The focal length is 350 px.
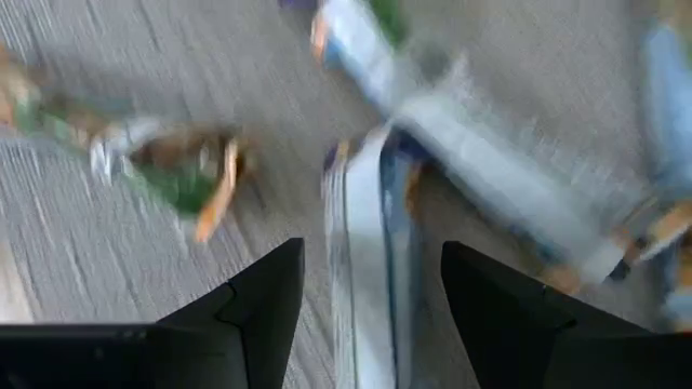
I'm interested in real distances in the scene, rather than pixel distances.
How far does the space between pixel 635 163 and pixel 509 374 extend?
100mm

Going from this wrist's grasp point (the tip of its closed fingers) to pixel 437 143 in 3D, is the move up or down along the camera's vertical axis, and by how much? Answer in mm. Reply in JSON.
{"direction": "up", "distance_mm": 37}

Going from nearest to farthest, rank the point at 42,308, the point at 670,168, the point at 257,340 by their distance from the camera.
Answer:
the point at 257,340
the point at 670,168
the point at 42,308

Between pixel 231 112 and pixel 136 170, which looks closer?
pixel 136 170

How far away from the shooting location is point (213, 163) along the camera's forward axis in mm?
121

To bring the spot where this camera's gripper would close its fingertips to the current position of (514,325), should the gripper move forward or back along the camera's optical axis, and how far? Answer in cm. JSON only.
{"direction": "back", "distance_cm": 3.9}

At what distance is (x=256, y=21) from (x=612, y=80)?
142 millimetres

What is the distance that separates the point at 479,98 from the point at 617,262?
73mm

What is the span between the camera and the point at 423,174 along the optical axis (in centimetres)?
12.9

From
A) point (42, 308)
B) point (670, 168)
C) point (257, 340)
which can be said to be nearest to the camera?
point (257, 340)

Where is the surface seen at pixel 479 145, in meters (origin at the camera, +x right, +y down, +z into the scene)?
(0.044, -0.018, 0.118)

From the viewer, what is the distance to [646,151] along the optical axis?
4.92 inches

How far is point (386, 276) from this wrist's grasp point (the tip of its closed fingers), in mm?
6

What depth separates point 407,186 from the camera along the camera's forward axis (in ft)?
0.375

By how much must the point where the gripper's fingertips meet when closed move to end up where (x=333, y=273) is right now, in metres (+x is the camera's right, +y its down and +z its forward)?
(-0.015, 0.007, 0.008)

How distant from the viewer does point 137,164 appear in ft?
0.397

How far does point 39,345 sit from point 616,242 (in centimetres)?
14.2

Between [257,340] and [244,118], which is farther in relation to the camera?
[244,118]

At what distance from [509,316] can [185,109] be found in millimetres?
140

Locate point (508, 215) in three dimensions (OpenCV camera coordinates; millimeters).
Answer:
(54, 6, 118)

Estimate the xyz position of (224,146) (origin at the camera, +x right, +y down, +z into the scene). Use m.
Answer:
(-0.044, -0.018, 0.124)

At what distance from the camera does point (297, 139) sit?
14.1 centimetres

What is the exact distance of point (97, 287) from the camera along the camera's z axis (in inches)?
5.55

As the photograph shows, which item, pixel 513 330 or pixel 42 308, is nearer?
pixel 513 330

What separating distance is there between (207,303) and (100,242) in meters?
0.109

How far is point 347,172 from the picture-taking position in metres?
0.108

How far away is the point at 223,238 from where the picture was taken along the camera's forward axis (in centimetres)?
13.9
